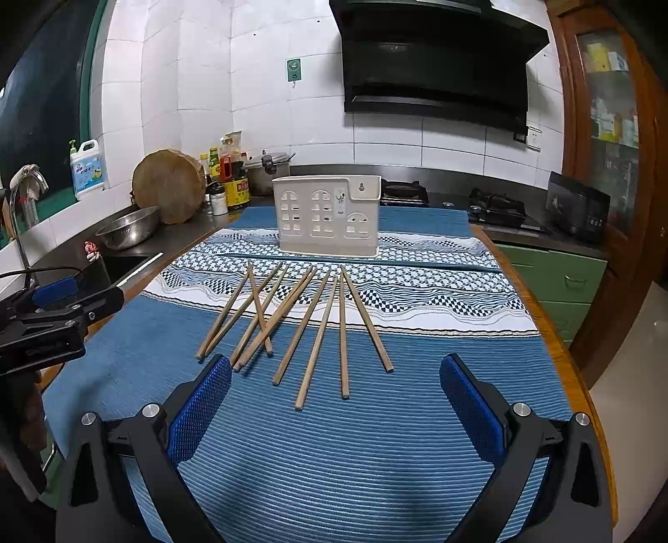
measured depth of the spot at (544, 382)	8 inches
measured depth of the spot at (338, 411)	8 inches
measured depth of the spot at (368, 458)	7 inches
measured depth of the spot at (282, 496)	6 inches
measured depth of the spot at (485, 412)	3 inches
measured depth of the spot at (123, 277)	19 inches
